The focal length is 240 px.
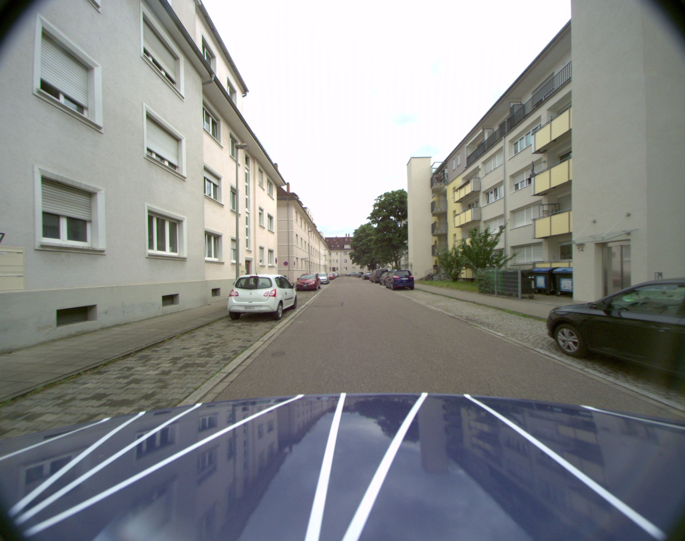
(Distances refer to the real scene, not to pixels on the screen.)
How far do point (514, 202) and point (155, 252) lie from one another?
73.3 feet

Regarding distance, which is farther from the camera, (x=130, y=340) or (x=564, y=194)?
(x=564, y=194)

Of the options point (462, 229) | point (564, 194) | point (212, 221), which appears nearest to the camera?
point (212, 221)

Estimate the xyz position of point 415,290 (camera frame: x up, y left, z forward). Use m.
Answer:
(-1.35, -5.61, 18.79)

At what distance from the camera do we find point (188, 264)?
9.40 m

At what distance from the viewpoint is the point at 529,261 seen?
17.3 metres

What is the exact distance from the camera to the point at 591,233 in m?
8.64

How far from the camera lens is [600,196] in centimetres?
831

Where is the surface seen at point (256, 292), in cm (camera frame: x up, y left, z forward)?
(-60, 275, 755)

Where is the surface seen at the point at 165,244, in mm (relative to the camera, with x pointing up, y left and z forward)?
(1007, 6320, 8514)

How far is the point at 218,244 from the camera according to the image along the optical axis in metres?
12.7

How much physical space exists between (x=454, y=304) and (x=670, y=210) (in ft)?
22.7

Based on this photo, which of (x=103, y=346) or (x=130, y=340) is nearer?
(x=103, y=346)

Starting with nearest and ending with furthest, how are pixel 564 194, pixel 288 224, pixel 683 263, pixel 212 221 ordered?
1. pixel 683 263
2. pixel 212 221
3. pixel 564 194
4. pixel 288 224

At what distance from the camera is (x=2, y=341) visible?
4239 mm

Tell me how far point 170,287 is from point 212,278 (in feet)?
11.4

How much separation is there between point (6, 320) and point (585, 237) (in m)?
15.8

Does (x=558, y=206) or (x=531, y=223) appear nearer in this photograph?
(x=558, y=206)

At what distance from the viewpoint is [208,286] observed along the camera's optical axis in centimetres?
1134

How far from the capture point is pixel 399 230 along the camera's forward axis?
43.7 m

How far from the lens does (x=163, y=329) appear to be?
22.4ft

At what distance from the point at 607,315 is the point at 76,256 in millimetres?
10415

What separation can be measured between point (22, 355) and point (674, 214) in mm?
16247
